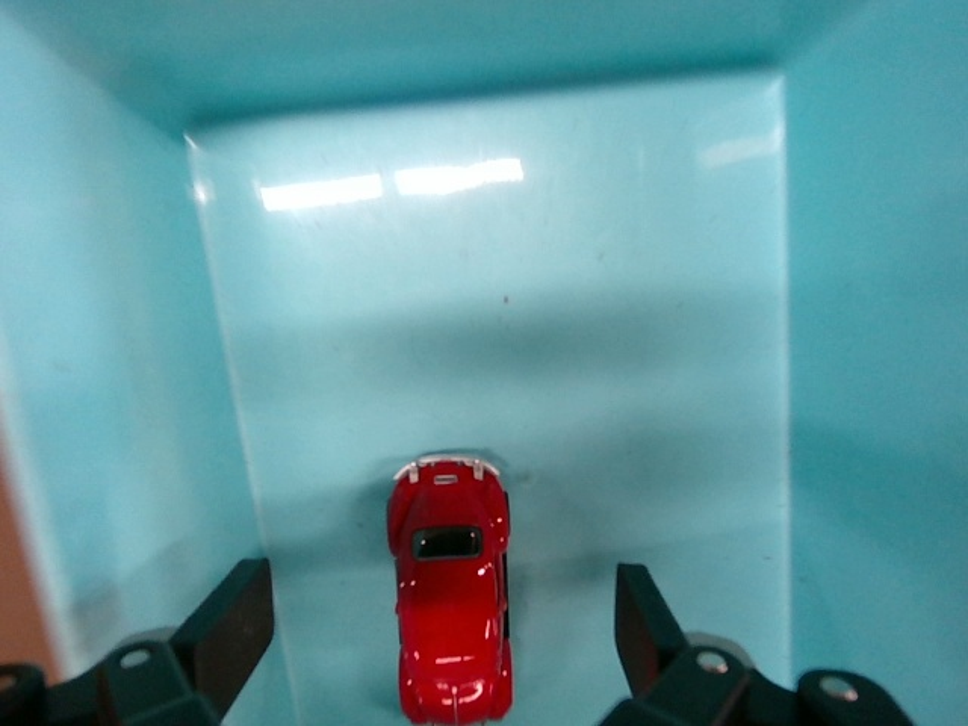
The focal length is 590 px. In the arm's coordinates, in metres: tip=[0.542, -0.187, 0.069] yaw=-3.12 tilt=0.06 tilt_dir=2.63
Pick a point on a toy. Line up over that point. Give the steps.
Toy: pixel (448, 515)
Spot straight below the gripper: (449, 551)
Offset right in the picture ≈ -0.001 m
Offset up in the picture ≈ 0.009 m
Picture right, in the arm's axes = (cos(yaw), sin(yaw)) = (cos(-3.12), sin(-3.12)) = (-1.000, -0.022)
Picture up, in the arm's axes = (-sin(yaw), cos(yaw)) = (0.022, -1.000)
Move = offset right × picture right + offset up × picture up = -0.001 × (-1.000, -0.022) + 0.009 × (0.022, -1.000) = (0.001, -0.009) m
New position = tip + move = (0.542, -0.187) + (0.001, -0.009) = (0.543, -0.196) m
Distance to move = √(0.001² + (-0.009)²) = 0.009 m
Lined up before moving (within 0.02 m)? 0.009 < 0.02, so yes
